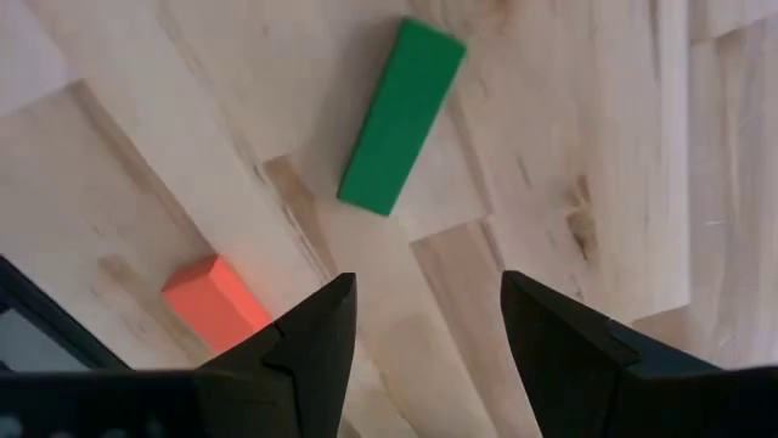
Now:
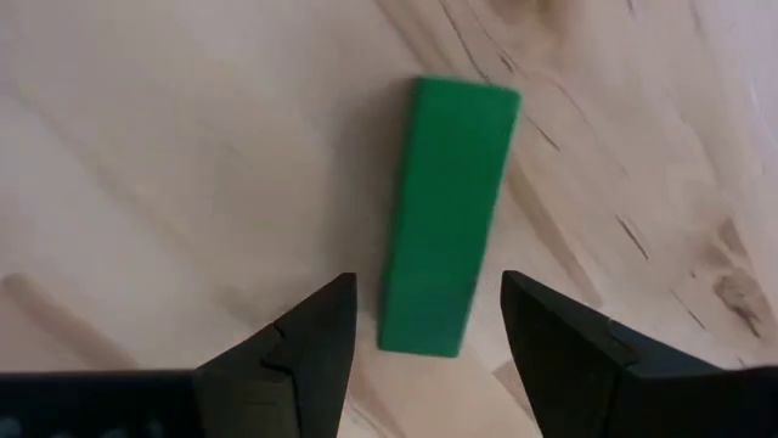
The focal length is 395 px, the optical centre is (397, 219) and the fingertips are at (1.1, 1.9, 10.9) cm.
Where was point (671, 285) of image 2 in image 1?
[540, 211]
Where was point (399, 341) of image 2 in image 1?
[351, 195]
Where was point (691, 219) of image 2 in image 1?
[560, 168]
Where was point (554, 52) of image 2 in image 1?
[500, 26]
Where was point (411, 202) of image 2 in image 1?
[383, 101]
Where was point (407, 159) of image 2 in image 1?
[387, 72]
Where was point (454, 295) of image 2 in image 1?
[396, 170]
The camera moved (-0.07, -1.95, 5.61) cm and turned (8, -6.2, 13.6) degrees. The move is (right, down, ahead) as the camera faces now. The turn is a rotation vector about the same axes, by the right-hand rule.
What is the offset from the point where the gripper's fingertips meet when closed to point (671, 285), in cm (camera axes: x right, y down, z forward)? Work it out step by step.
In image 1: (540, 211)
Lens distortion: small
With the camera's turn undone = (540, 211) rotated by (-8, 6.2, -13.6) degrees = (591, 226)
Disparity in x = 591 − 671 = -80 px
Pixels from centre = 591 − 397 = 194 px
Depth = (focal length × move right − pixels from centre × move ahead) / disparity = (395 × (-0.07) − 194 × 5.61) / (-80) = (-27.65 − 1088.34) / (-80) = -1115.99 / (-80) = 13.9 cm
Right of the camera = (x − centre x) × depth / focal length = (671 − 397) × 13.9 / 395 = 9.6 cm
Down from the camera = (y − centre y) × depth / focal length = (285 − 219) × 13.9 / 395 = 2.3 cm
From the fingertips = (right, down, depth) − fingertips = (9.6, 2.3, 13.9) − (1.1, 1.9, 10.9) = (8.5, 0.4, 3.0) cm
Between the fingers? no
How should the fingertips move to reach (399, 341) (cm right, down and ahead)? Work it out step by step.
In image 1: (351, 195)
Lens distortion: small
With the camera's turn undone = (351, 195) rotated by (-8, 6.2, -13.6) degrees = (396, 256)
Disparity in y = 256 − 341 = -85 px
Pixels from centre = 256 − 219 = 37 px
Depth = (focal length × move down − pixels from centre × move ahead) / disparity = (395 × (-1.95) − 37 × 5.61) / (-85) = (-770.25 − 207.57) / (-85) = -977.82 / (-85) = 11.5 cm
Right of the camera = (x − centre x) × depth / focal length = (399 − 397) × 11.5 / 395 = 0.1 cm
Down from the camera = (y − centre y) × depth / focal length = (341 − 219) × 11.5 / 395 = 3.6 cm
From the fingertips = (right, down, depth) − fingertips = (0.1, 3.6, 11.5) − (1.1, 1.9, 10.9) = (-1.0, 1.7, 0.6) cm
Between the fingers? maybe
